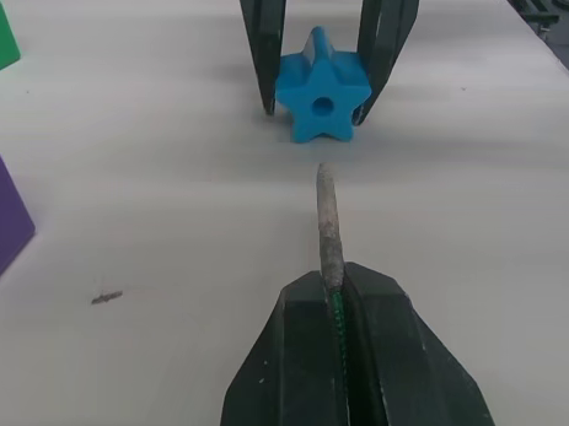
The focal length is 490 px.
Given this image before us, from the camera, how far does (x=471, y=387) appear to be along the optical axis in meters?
0.07

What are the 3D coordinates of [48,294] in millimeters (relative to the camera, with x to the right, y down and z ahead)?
(-60, 21, 122)

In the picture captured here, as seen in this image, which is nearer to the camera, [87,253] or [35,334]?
[35,334]

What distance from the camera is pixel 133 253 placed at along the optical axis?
13.3 cm

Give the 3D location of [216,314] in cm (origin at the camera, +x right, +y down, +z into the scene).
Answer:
(-1.6, 2.4, 11.6)

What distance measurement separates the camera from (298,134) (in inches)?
6.93

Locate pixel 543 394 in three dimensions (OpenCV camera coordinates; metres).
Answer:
(0.053, 0.037, 0.097)

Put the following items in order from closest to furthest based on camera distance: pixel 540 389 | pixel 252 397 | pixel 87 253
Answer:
pixel 252 397, pixel 540 389, pixel 87 253

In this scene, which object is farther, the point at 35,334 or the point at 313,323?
the point at 35,334

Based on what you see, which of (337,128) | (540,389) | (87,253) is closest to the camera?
(540,389)

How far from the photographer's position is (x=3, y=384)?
10.2cm

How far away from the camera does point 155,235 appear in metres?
0.14

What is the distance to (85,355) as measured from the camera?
0.11m

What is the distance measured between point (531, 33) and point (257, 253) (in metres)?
0.21

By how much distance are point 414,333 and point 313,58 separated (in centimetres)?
11.7

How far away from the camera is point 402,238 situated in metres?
0.14

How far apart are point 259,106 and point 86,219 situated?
0.282ft

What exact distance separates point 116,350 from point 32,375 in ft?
0.06

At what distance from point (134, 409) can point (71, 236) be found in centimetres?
6.3

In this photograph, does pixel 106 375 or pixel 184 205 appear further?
pixel 184 205

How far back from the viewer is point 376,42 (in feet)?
0.56

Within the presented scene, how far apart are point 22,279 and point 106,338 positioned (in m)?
0.03

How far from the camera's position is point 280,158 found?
0.556 feet
